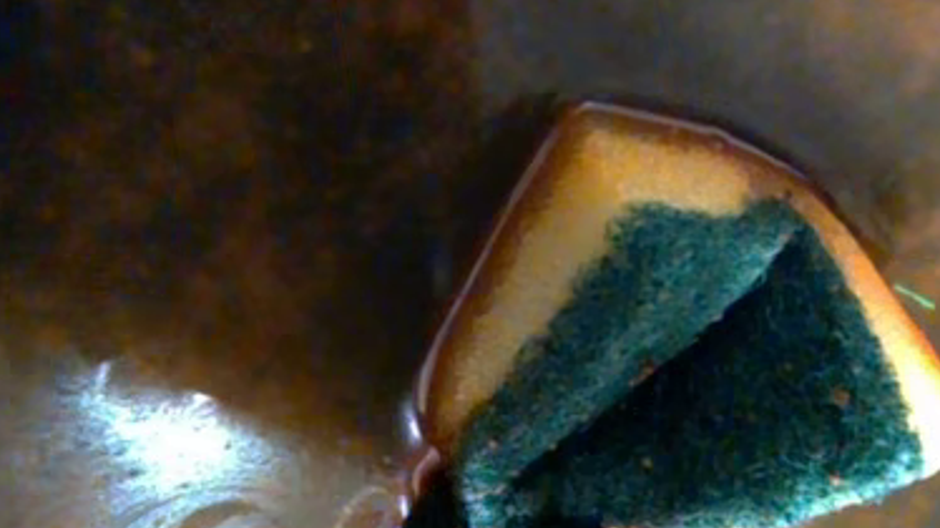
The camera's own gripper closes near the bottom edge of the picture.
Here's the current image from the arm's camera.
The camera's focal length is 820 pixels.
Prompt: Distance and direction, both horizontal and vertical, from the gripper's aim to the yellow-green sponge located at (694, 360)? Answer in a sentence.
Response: Translate 2.2 cm to the right and 1.9 cm up.

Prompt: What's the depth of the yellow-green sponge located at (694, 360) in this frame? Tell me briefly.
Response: Looks like 9.0 cm.

